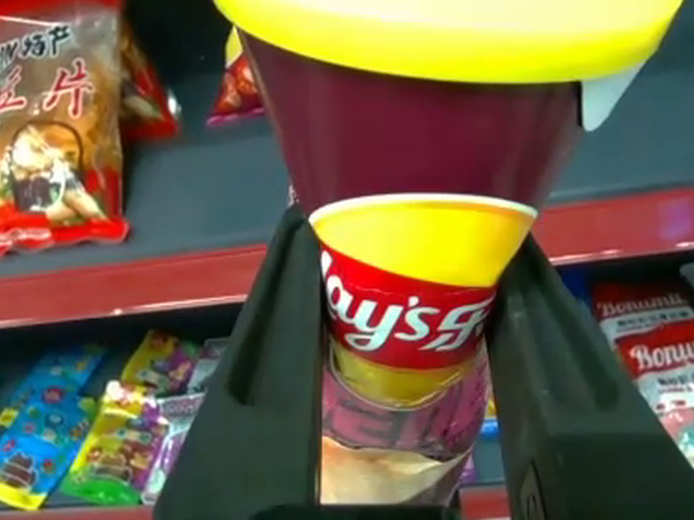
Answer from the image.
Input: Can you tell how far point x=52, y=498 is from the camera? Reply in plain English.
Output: The distance from the camera to point x=52, y=498 comes out to 77.5 centimetres.
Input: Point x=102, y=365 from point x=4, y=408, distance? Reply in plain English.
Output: distance from point x=102, y=365 to point x=4, y=408 is roughly 15.7 centimetres
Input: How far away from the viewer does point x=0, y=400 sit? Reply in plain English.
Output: Along the camera's viewing axis, point x=0, y=400 is 92.1 centimetres out.
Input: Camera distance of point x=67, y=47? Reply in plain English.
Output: The camera is separated from point x=67, y=47 by 49.5 centimetres.
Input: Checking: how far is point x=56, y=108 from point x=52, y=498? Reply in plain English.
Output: Going straight from point x=56, y=108 to point x=52, y=498 covers 54.2 centimetres.
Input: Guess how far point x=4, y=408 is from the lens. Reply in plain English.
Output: The depth of point x=4, y=408 is 91.0 centimetres.
